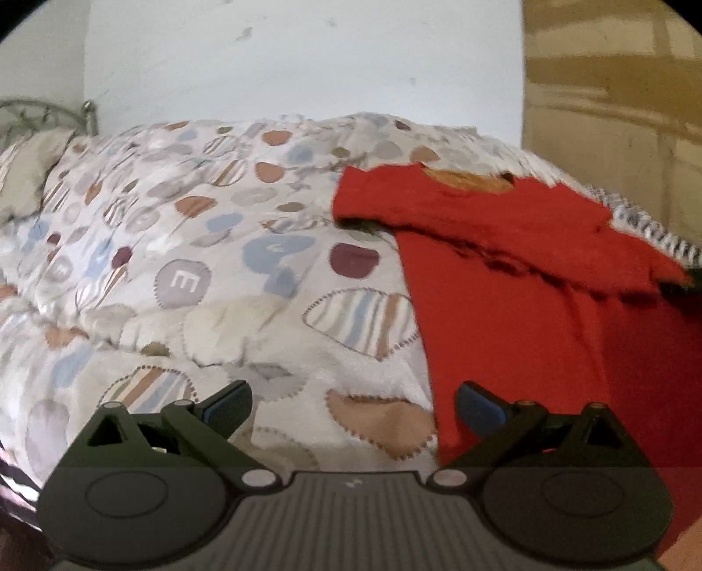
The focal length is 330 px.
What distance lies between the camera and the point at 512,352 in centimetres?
17.4

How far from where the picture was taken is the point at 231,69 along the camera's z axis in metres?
1.143

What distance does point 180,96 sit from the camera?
117.3 centimetres

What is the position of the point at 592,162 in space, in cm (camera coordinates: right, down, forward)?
(92.3, -55.1, 91.9)

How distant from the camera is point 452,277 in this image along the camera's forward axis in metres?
0.241

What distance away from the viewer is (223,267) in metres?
0.282

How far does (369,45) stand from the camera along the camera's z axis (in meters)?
1.139

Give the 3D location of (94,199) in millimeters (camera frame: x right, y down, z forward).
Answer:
(-480, -194, 434)

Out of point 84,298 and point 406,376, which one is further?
point 84,298

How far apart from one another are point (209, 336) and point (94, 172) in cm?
60.2

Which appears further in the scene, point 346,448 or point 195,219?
point 195,219

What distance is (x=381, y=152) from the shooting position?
0.590 m

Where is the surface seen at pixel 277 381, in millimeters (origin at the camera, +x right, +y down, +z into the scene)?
(-44, 44, 178)

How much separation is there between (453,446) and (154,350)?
0.216 meters

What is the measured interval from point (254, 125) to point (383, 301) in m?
0.581

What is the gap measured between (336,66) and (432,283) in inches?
56.64

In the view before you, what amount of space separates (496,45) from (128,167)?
1668 mm

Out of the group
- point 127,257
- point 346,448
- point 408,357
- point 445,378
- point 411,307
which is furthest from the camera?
point 127,257

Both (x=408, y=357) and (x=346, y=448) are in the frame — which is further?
(x=408, y=357)

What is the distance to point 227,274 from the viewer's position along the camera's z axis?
27.3 centimetres

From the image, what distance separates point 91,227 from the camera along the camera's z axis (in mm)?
386

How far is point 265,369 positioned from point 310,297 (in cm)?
7.2

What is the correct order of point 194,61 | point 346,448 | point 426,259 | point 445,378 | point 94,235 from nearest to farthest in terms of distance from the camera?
1. point 346,448
2. point 445,378
3. point 426,259
4. point 94,235
5. point 194,61
